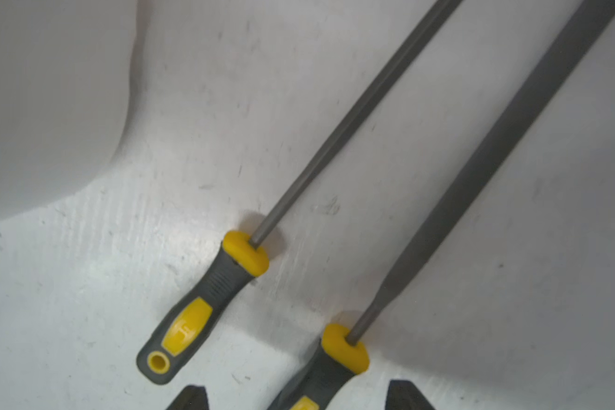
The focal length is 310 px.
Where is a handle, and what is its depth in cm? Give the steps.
Pixel: (240, 263)
Edge pixels: (142, 372), (251, 246)
Size in pixels = sqrt((251 - 142)**2 + (372 - 246)**2) = 167 px
Real size ~ 5.6 cm
Depth = focal length * real size / size in pixels = 310 * 5.6 / 167 = 10.4 cm
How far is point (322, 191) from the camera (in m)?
0.095
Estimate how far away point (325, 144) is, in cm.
9.1
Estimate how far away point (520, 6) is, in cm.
7.4
